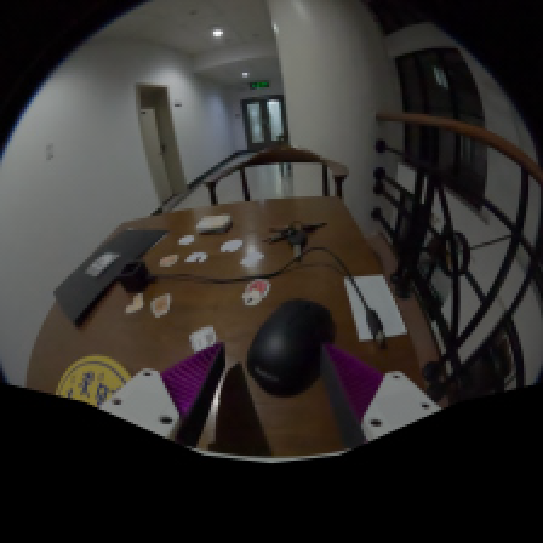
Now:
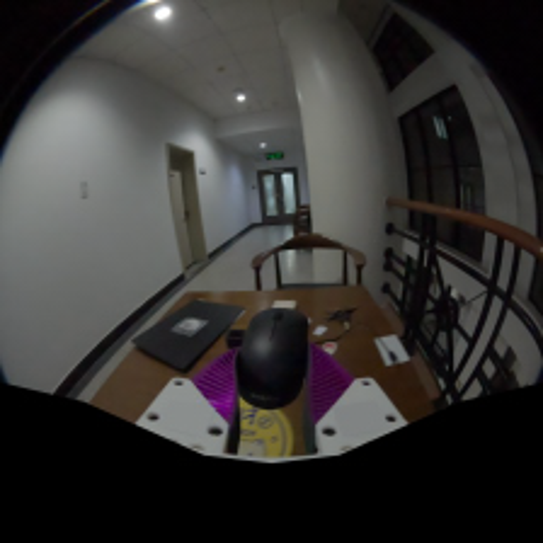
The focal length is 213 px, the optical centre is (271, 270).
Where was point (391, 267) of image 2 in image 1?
[383, 190]
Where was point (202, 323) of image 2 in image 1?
[113, 258]
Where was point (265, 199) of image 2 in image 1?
[250, 127]
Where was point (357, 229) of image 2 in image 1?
[341, 143]
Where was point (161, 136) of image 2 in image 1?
[129, 79]
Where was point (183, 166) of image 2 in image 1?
[156, 102]
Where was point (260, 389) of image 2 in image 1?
moved
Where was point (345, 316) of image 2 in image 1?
[300, 236]
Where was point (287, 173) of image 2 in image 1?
[273, 100]
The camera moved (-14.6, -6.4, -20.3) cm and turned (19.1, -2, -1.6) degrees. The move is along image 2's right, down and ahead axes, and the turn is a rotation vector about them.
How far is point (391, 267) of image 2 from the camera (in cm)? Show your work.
Match in image 1: (383, 190)
Lens distortion: too large to triangulate
Estimated depth ≈ 146.7 cm
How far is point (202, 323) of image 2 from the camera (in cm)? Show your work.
Match in image 1: (113, 258)
Lens distortion: too large to triangulate
Estimated depth ≈ 59.6 cm
